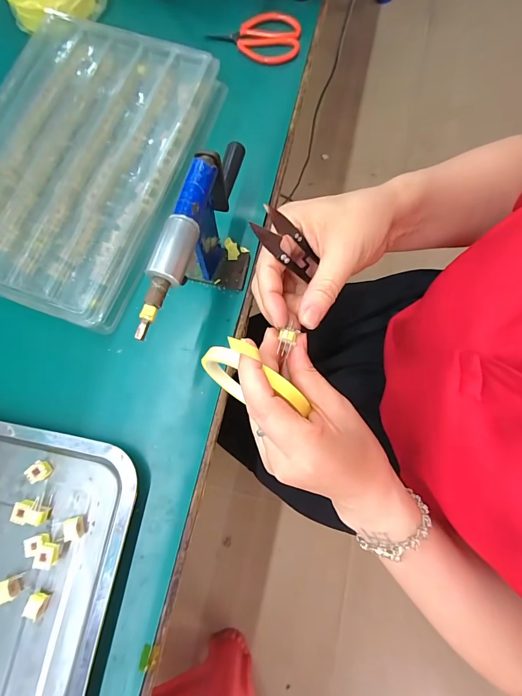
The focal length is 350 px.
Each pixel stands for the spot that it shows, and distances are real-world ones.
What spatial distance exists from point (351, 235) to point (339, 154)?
122.6 centimetres

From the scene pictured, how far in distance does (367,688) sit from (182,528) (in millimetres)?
975

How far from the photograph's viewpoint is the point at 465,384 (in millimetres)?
233

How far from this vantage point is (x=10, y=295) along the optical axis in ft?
0.985

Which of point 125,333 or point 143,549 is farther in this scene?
point 125,333

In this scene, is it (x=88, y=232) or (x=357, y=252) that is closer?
(x=357, y=252)

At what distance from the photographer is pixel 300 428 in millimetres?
195

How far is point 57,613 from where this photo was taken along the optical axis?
0.275 m

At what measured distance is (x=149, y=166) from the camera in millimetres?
353

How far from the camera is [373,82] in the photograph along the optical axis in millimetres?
1493

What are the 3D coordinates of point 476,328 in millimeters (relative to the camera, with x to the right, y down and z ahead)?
(133, -12, 230)

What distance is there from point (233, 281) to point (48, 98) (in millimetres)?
285

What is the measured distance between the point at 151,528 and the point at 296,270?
251 mm

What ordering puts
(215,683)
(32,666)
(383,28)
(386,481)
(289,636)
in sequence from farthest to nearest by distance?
(383,28) → (289,636) → (215,683) → (32,666) → (386,481)

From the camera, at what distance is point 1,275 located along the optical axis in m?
0.306

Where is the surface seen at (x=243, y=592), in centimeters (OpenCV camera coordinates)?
(-5.5, 65.2, 93.0)

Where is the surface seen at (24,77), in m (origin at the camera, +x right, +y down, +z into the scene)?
(-0.260, -0.295, 0.355)

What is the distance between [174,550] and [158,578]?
25mm

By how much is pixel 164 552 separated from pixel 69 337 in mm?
219

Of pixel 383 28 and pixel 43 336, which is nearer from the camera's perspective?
pixel 43 336

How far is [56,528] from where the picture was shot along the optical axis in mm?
289

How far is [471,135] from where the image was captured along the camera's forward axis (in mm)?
1708

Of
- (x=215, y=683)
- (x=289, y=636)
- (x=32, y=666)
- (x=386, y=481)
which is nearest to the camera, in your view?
(x=386, y=481)
